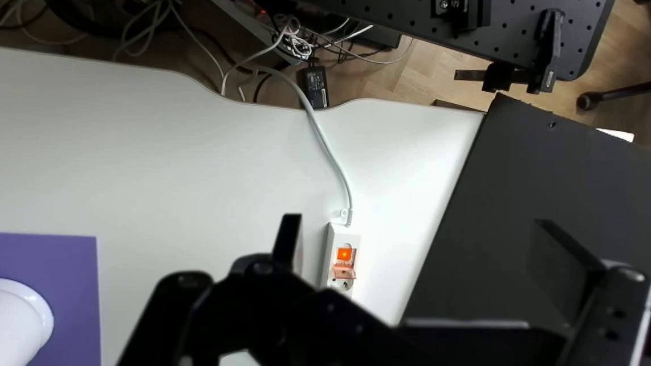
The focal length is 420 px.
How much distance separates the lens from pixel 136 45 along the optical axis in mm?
1326

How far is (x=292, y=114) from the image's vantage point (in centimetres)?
60.3

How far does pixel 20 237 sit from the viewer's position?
592 millimetres

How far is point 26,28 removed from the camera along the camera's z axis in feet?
4.14

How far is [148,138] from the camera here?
0.58m

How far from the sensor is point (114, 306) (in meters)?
0.65

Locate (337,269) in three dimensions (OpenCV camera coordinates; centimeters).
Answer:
(1.9, 13.5, 65.1)

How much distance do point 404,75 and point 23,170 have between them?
1252 millimetres

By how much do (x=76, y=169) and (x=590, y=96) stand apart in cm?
183.3

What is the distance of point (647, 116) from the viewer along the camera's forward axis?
5.885 feet

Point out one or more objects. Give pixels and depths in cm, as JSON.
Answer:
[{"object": "power strip", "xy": [334, 257], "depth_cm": 64.4}, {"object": "kettle", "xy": [5, 325], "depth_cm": 55.5}, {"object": "purple mat", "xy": [80, 314], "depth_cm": 64.1}]

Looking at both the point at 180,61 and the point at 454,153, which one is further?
the point at 180,61

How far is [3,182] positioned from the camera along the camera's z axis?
1.864ft

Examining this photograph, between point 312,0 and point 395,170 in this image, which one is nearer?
point 312,0

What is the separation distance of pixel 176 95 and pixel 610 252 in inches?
30.11

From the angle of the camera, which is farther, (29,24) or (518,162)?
(29,24)

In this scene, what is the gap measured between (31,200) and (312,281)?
41.5 centimetres

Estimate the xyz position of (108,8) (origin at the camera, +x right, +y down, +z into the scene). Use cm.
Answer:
(-64.8, -52.4, 127.7)
